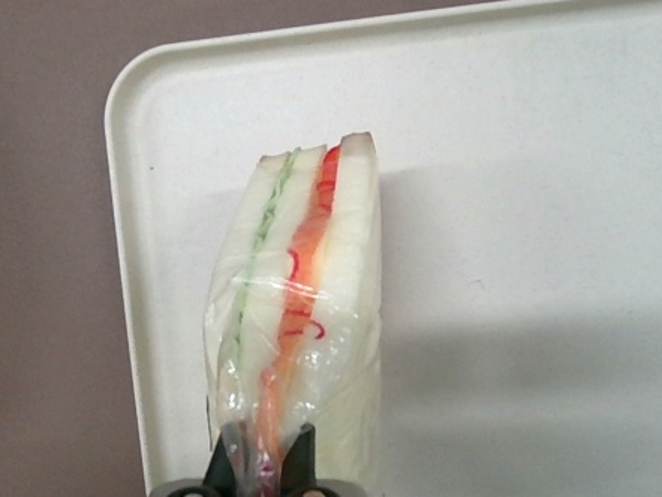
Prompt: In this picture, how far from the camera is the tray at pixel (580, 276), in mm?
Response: about 262 millimeters

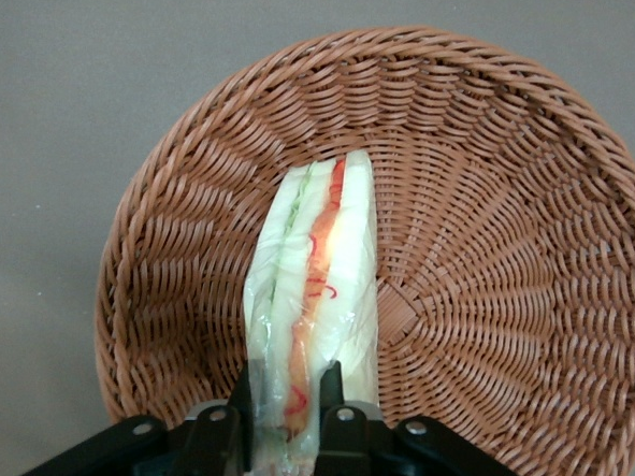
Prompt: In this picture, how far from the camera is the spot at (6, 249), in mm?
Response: about 241 millimeters

